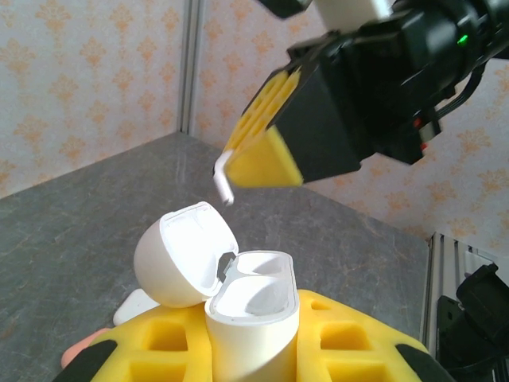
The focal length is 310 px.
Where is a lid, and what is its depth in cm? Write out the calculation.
Position in the image: (179, 252)
Edges: (162, 217), (209, 298)
Size in the image = √((209 - 162)² + (298 - 217)²) = 94 px
Real size ≈ 2.1 cm
Depth = focal length · real size / size in the image = 310 · 2.1 / 94 = 6.9 cm
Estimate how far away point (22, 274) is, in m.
0.43
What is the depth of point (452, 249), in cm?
67.1
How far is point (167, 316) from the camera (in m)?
0.08
